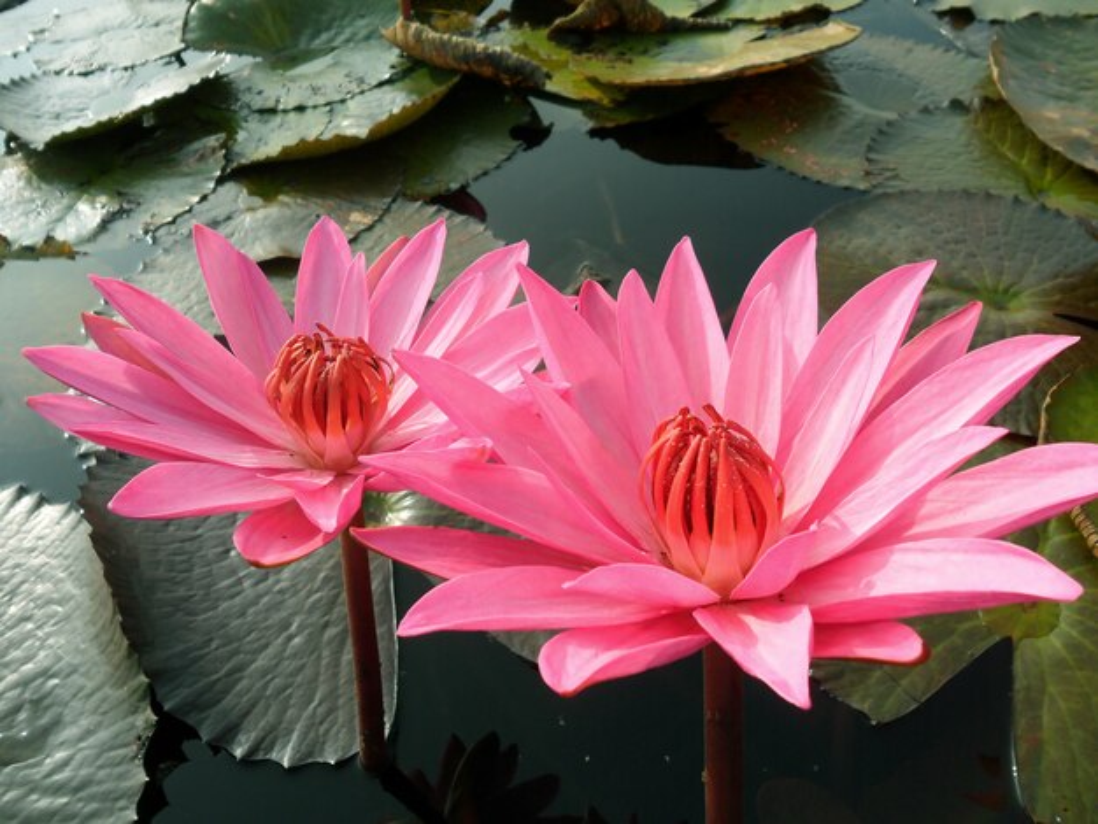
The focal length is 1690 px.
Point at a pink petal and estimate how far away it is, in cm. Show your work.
Location: (930, 581)
Endpoints: (786, 591), (1074, 581)
Span in pixels = sqrt((1074 - 786)**2 + (591 - 581)**2) = 288 px
Actual span ~ 5.6 cm
Distance from the camera = focal length * actual span / span in pixels = 1690 * 5.6 / 288 = 32.9 cm
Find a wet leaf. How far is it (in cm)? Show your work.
Location: (239, 628)
Endpoints: (81, 502), (390, 723)
Span in pixels = sqrt((390 - 81)**2 + (723 - 502)**2) = 380 px
Actual span ~ 11.1 cm
Distance from the camera = focal length * actual span / span in pixels = 1690 * 11.1 / 380 = 49.4 cm
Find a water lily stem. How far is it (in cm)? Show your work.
Location: (365, 653)
Endpoints: (355, 519), (376, 772)
Span in pixels = sqrt((376 - 355)**2 + (772 - 519)**2) = 254 px
Actual span ~ 6.5 cm
Distance from the camera = focal length * actual span / span in pixels = 1690 * 6.5 / 254 = 43.2 cm
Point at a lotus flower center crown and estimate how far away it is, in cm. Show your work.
Location: (711, 497)
Endpoints: (688, 409), (732, 588)
Span in pixels = sqrt((732 - 688)**2 + (588 - 409)**2) = 184 px
Actual span ~ 3.9 cm
Distance from the camera = focal length * actual span / span in pixels = 1690 * 3.9 / 184 = 35.8 cm
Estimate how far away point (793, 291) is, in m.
0.41
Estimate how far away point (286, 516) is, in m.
0.39
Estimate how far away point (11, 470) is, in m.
0.61
